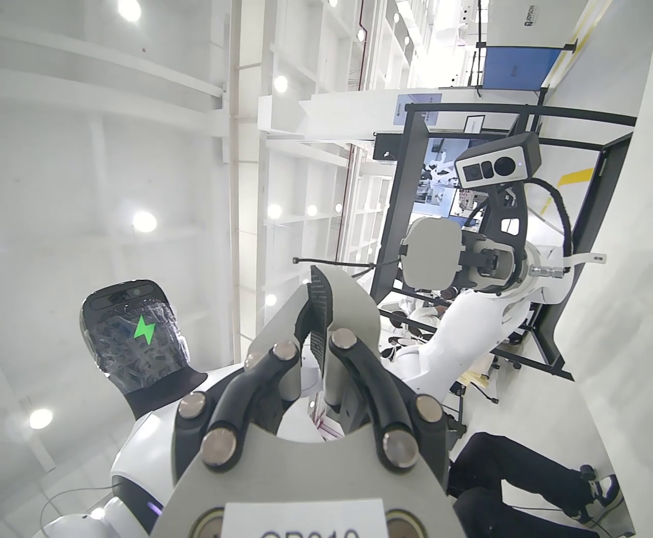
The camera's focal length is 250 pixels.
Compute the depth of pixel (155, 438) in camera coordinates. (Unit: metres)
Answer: ~0.330 metres
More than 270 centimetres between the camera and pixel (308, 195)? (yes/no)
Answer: yes
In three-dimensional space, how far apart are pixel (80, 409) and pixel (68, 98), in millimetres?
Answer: ~3298 millimetres
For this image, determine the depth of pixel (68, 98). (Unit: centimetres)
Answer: ~202.7 centimetres
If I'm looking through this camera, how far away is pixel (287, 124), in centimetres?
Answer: ~323.4 centimetres
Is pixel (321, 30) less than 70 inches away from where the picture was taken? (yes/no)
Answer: no
